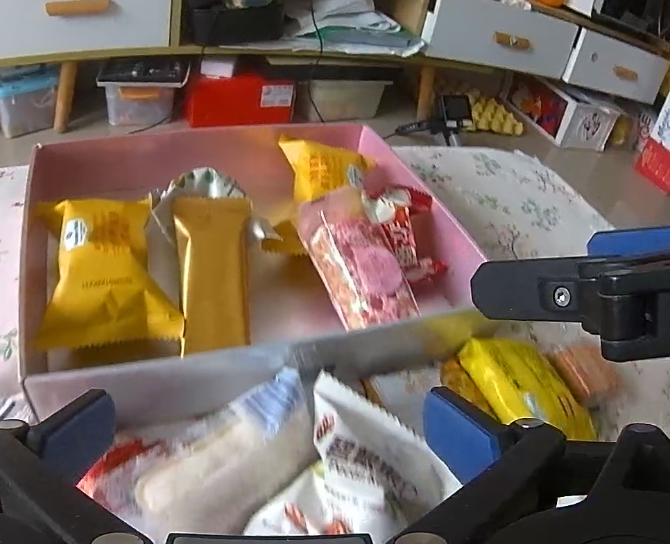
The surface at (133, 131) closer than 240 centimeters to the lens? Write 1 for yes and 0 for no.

1

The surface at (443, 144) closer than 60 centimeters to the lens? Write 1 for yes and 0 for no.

0

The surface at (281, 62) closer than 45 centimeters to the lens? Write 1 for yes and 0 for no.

0

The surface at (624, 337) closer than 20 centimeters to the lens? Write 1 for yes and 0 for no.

1

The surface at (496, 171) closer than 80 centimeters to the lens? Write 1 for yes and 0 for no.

1

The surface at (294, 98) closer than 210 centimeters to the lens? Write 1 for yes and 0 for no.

1

